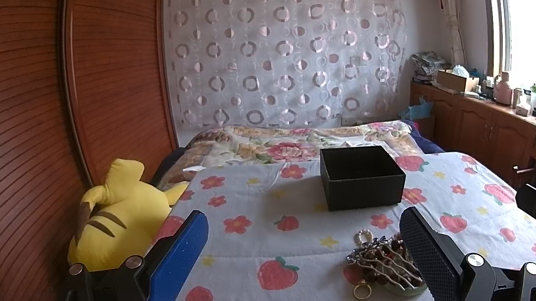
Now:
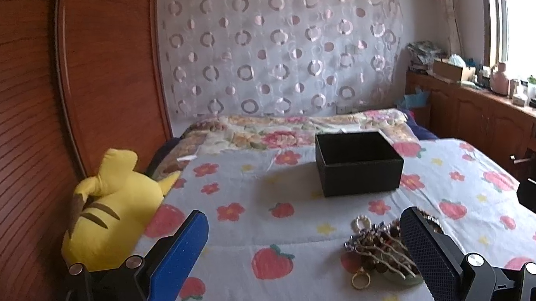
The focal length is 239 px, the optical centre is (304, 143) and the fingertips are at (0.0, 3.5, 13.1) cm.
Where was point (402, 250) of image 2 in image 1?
[402, 263]
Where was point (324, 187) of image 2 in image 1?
[328, 201]
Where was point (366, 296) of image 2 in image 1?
out of view
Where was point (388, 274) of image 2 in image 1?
[389, 286]
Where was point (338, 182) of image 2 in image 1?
[341, 196]
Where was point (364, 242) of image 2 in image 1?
[366, 255]
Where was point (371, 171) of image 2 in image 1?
[374, 185]
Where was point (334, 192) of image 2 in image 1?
[338, 206]
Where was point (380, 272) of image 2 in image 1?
[381, 284]
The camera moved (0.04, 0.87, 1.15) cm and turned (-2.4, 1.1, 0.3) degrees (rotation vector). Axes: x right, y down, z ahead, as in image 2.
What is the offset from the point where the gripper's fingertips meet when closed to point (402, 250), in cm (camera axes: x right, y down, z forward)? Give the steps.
In image 1: (402, 263)
Lens distortion: too large to triangulate
Depth by eye ~ 24.1 cm
Right of the camera ~ 11.3 cm
Down from the camera ~ 12.4 cm
Offset = (right, down, depth) - fingertips = (11.3, 12.4, 24.1) - (0.0, 3.5, 13.1) = (11.3, 8.9, 11.0) cm
If I closed now, would that point be between the fingertips? no
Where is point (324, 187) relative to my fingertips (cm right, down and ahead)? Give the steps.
In image 1: (328, 201)
Lens distortion: small
Without the rotation = (328, 201) rotated by (2.4, -1.1, -0.3) degrees = (323, 190)
Parallax in y = 190 - 187 = 3 px, too small to triangulate
Depth by eye ~ 36.5 cm
Right of the camera = (x - centre x) * depth / focal length = (324 - 304) * 36.5 / 239 = 3.1 cm
Down from the camera = (y - centre y) * depth / focal length = (187 - 143) * 36.5 / 239 = 6.7 cm
Offset = (right, down, depth) - fingertips = (3.1, 6.7, 36.5) - (0.0, 3.5, 13.1) = (3.1, 3.2, 23.4) cm
If I closed now, would that point be between the fingertips? no
